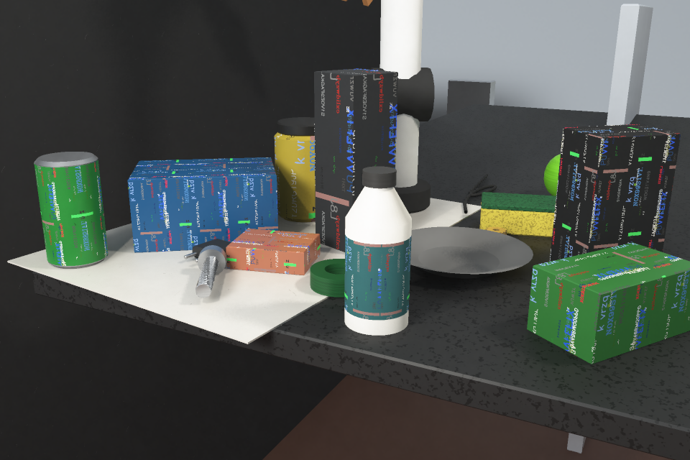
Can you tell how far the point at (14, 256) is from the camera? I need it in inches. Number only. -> 43.2
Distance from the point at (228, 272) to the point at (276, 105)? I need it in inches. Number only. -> 40.8
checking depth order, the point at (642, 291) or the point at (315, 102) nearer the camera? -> point at (642, 291)
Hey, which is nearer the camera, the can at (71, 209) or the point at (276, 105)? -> can at (71, 209)
